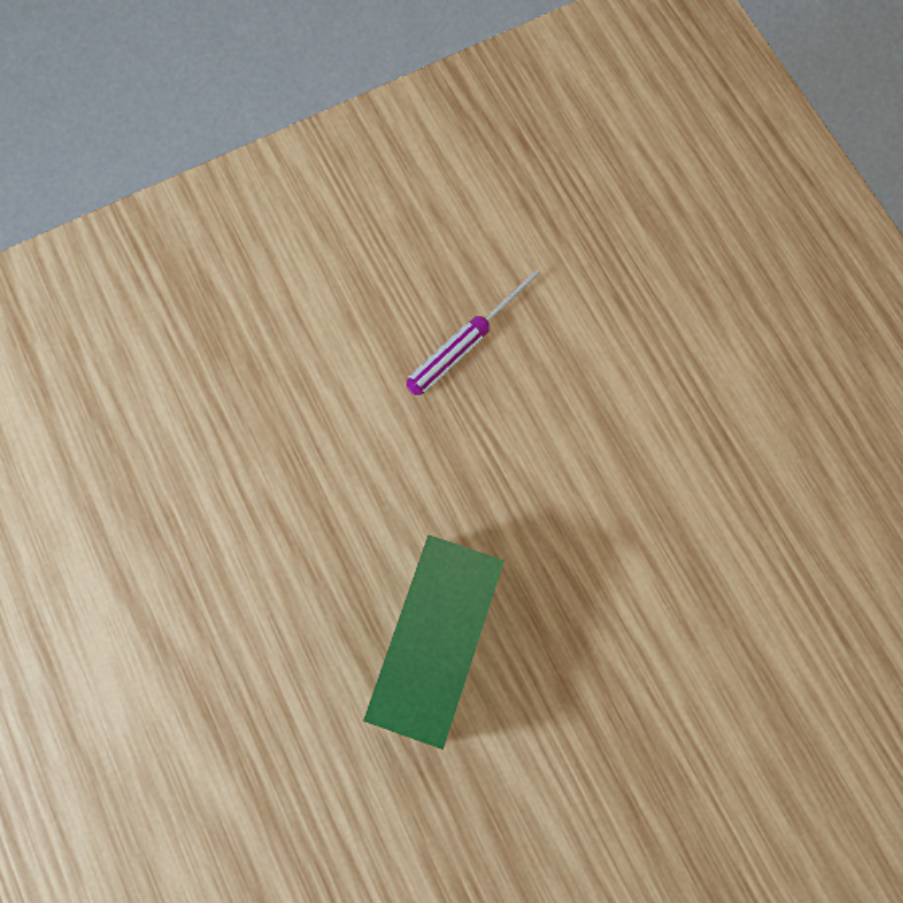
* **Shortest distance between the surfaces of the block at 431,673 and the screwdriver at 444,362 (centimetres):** 9.3 cm
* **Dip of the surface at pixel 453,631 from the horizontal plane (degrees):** 0 deg
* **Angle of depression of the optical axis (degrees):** 76 deg
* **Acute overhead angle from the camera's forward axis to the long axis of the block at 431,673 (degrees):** 18 deg
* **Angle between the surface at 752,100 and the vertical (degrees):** 90 deg
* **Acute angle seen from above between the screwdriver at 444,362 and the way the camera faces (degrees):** 45 deg
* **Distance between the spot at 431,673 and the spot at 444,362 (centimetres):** 18.9 cm
